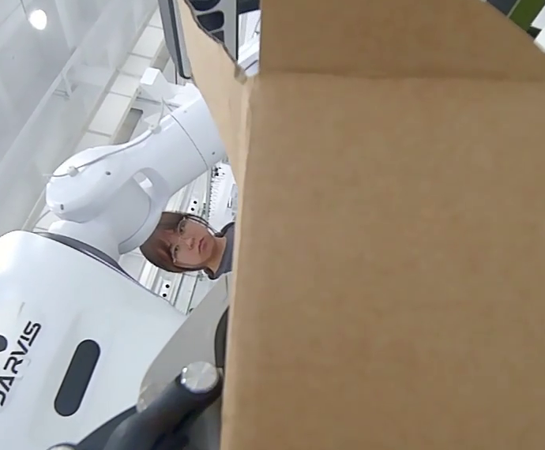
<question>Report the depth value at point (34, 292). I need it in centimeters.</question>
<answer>33.8 centimeters</answer>
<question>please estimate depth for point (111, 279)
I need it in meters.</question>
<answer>0.395 meters</answer>
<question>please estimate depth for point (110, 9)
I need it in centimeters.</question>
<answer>569.7 centimeters</answer>
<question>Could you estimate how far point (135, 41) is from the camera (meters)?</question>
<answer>6.172 meters</answer>
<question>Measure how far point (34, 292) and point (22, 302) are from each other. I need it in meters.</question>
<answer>0.015 meters</answer>
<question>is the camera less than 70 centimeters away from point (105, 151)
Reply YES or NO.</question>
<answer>YES</answer>
